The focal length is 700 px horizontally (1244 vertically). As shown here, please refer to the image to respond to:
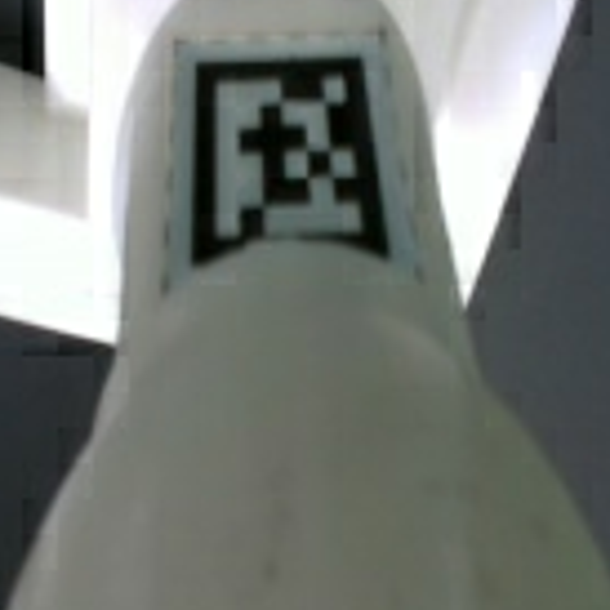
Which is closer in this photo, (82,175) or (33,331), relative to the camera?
(82,175)

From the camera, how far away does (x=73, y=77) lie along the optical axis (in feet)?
0.55

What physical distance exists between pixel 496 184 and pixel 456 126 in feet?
0.05

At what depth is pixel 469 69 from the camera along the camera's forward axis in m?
0.16

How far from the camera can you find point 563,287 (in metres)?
0.22

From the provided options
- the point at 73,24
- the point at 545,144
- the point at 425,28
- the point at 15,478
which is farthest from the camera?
the point at 15,478

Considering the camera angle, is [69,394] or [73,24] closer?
[73,24]

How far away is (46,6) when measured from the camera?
162 millimetres

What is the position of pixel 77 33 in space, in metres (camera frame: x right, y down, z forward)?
(-0.053, -0.036, 0.162)

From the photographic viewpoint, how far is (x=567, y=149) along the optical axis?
20.4cm

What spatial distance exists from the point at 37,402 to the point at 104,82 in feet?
0.40

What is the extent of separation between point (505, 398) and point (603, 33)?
0.243 ft

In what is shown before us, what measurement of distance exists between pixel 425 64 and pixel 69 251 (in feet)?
0.29

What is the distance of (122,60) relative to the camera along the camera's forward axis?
109 mm

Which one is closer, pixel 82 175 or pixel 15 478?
pixel 82 175

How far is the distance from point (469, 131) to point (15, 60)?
11.0 cm

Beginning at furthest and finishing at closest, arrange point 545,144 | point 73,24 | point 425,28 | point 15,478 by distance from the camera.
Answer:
1. point 15,478
2. point 545,144
3. point 73,24
4. point 425,28

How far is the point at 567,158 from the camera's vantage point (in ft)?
0.67

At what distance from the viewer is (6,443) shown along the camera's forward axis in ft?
0.72

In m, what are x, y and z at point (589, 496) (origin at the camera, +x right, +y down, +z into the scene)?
(0.101, 0.039, 0.262)

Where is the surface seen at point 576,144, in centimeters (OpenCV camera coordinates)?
(7.5, -2.5, 20.4)

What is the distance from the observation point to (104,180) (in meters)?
0.12
